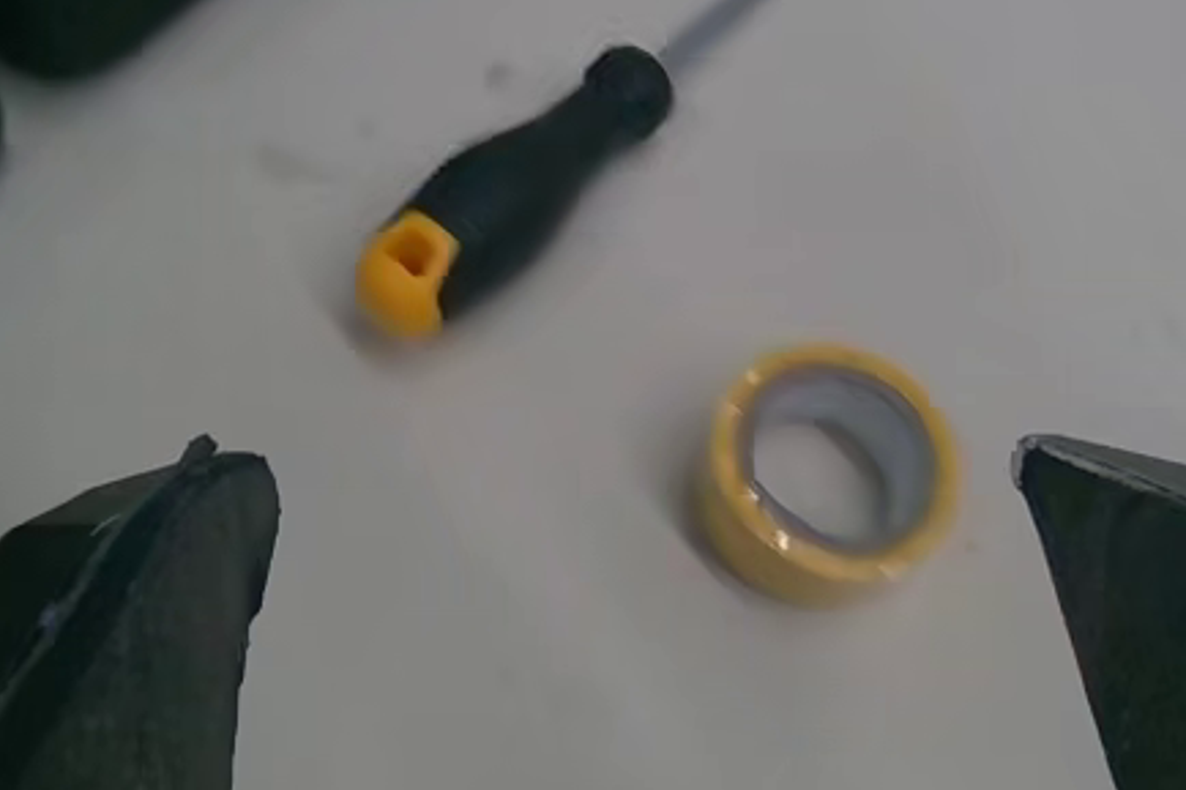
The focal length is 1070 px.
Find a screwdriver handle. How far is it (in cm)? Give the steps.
Position in the image: (490, 211)
Edge pixels: (471, 145), (556, 230)
Apparent size = sqrt((556 - 471)**2 + (230 - 145)**2) = 120 px
True size ~ 2.3 cm
Depth = focal length * true size / apparent size = 1070 * 2.3 / 120 = 20.5 cm
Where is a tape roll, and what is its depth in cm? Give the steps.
Position in the image: (832, 389)
Edge pixels: (801, 606), (861, 353)
Apparent size = sqrt((861 - 801)**2 + (606 - 353)**2) = 260 px
True size ~ 4.8 cm
Depth = focal length * true size / apparent size = 1070 * 4.8 / 260 = 19.8 cm
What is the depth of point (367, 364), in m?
0.209
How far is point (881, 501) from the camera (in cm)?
19.9
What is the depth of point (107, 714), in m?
0.064
